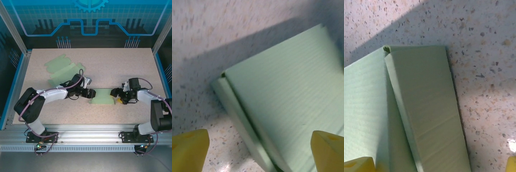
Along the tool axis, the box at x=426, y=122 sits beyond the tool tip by 0.4 inches.
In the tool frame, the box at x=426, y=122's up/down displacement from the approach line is 0.8 inches up.
